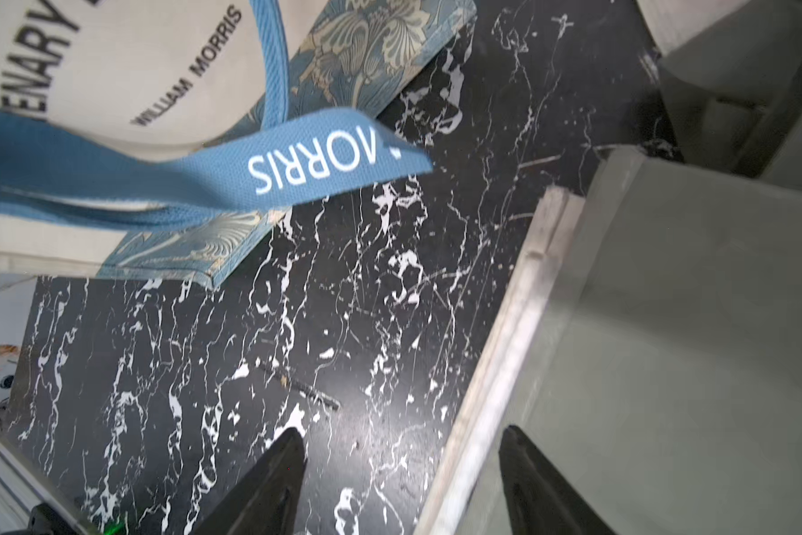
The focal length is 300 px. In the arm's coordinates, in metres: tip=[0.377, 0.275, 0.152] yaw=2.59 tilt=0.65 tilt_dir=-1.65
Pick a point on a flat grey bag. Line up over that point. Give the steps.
Flat grey bag: at (682, 323)
Where the gripper would land: (463, 364)
Gap right in the picture: about 0.110 m
Gap up in the picture: about 0.033 m
Picture right, in the arm's axes = (cos(yaw), sin(yaw)) = (cos(2.59), sin(2.59)) = (-0.852, 0.524)
Picture up, in the arm's axes = (-sin(yaw), cos(yaw)) = (-0.524, -0.852)
Move = gap right * picture right + gap up * picture up = 0.110 * (-0.852, 0.524) + 0.033 * (-0.524, -0.852) = (-0.111, 0.030) m
New position = tip + move = (0.377, 0.275) + (-0.111, 0.030) = (0.266, 0.305) m
Distance to move = sqrt((-0.111)^2 + 0.030^2) = 0.115 m
Lined up to begin with (within 0.02 m)? 0.115 >= 0.02, so no
